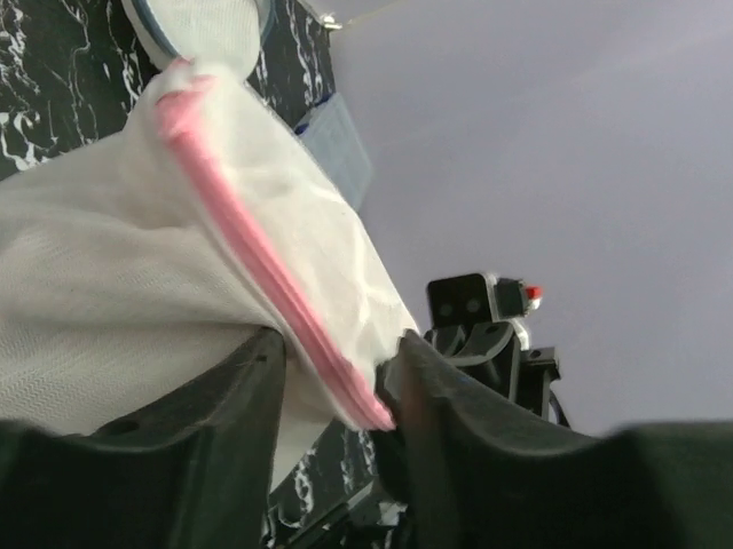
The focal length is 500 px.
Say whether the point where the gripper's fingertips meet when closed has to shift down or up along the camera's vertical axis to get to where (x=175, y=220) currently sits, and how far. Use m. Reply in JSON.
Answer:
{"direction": "up", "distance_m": 0.035}

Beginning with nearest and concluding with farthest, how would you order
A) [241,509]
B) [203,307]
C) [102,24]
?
[241,509]
[203,307]
[102,24]

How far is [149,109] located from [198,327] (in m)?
0.063

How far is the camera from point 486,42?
0.786m

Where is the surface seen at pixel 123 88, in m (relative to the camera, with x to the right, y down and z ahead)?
(-0.197, -0.151, 0.391)

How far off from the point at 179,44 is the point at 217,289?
1.164 feet

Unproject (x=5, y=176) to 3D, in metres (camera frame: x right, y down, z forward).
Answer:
(-0.218, -0.059, 0.287)

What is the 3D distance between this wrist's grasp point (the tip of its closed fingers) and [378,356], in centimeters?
3.4

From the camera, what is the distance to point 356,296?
17.0 centimetres

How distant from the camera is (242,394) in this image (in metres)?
0.092

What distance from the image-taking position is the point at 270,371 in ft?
0.372

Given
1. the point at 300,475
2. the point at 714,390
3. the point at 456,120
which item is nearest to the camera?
the point at 300,475

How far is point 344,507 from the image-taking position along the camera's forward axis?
553mm

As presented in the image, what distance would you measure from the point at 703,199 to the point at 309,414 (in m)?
0.684

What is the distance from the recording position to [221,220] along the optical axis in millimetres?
133

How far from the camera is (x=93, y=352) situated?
0.463ft

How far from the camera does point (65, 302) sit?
138 mm

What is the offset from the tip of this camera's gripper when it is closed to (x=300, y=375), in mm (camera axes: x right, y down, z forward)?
(-12, 12, 3)

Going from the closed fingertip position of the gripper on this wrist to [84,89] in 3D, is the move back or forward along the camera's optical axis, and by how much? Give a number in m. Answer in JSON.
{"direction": "forward", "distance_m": 0.205}

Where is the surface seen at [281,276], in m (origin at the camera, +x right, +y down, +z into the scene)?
(-0.024, 0.001, 0.139)

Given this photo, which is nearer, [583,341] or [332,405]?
[332,405]

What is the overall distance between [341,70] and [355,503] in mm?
713

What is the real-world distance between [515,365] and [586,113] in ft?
1.927

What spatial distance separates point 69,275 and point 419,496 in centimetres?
11.4

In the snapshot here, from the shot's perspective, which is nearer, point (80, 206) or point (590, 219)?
point (80, 206)

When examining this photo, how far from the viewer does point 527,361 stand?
0.267 metres

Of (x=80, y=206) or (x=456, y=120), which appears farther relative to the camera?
(x=456, y=120)
